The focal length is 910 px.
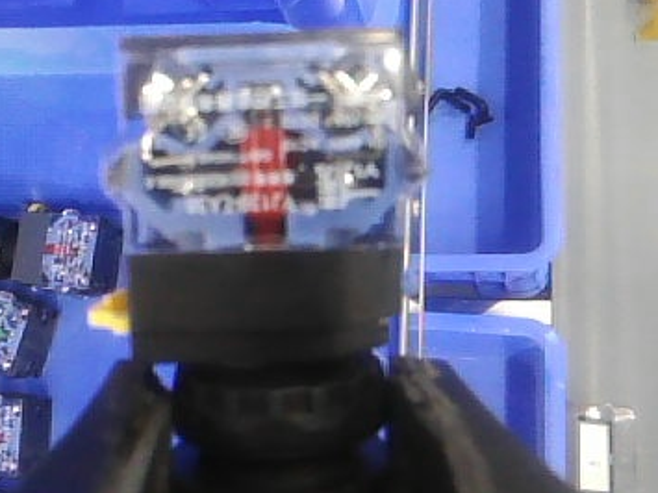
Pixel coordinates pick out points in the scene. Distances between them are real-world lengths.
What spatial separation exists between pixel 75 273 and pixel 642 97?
34.11 inches

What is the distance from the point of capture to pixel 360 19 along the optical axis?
0.352m

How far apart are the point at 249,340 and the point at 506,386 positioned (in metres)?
0.803

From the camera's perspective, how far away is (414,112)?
0.118 metres

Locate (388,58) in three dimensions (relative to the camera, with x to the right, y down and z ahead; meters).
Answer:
(0.007, -0.021, 0.102)

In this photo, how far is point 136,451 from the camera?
3.67 inches

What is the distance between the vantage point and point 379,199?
10.3 centimetres

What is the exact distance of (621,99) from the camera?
109.5 centimetres

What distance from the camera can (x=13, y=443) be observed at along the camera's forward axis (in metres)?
0.381

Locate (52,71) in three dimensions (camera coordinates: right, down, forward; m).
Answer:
(-0.082, -0.052, 0.266)

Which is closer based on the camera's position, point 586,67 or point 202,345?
point 202,345

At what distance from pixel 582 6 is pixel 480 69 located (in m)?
0.268

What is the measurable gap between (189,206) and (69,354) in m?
0.333

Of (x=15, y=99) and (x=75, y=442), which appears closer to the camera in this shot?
(x=75, y=442)

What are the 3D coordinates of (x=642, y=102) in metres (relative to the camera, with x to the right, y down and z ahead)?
(0.365, -0.169, 1.087)

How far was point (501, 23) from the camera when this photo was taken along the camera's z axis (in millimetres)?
944

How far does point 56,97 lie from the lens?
28.3 centimetres

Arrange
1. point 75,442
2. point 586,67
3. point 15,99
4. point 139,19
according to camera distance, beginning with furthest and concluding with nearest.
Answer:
point 586,67 > point 139,19 > point 15,99 > point 75,442

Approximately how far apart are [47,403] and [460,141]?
0.616m

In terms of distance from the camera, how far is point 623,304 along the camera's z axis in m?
1.028

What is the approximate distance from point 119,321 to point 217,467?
0.085 feet

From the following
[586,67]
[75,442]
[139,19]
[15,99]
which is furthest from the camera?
[586,67]

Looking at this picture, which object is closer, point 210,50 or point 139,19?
point 210,50
